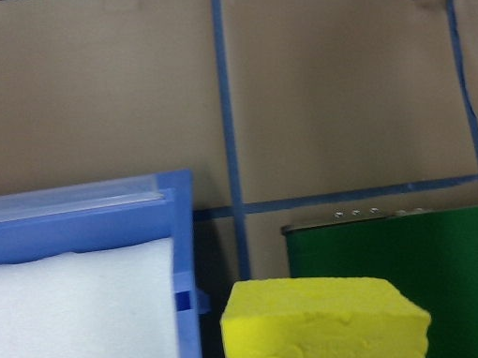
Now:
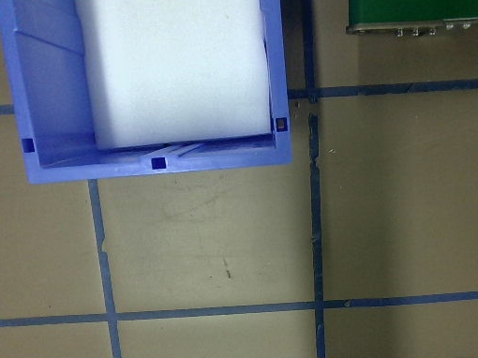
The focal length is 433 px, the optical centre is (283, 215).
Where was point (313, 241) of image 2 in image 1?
out of view
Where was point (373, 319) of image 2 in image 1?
out of view
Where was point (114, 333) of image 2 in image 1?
out of view
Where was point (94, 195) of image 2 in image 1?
out of view
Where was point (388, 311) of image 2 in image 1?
out of view
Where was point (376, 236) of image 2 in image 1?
out of view
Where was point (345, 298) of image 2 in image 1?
out of view
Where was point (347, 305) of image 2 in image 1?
out of view
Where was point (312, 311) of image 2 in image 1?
out of view
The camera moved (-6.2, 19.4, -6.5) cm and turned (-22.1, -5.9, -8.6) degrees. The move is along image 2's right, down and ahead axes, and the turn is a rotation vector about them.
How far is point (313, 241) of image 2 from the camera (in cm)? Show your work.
In image 1: out of view, so can't triangulate
Estimated depth: about 48.9 cm
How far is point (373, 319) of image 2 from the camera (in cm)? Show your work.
In image 1: out of view, so can't triangulate
Estimated depth: about 51.0 cm
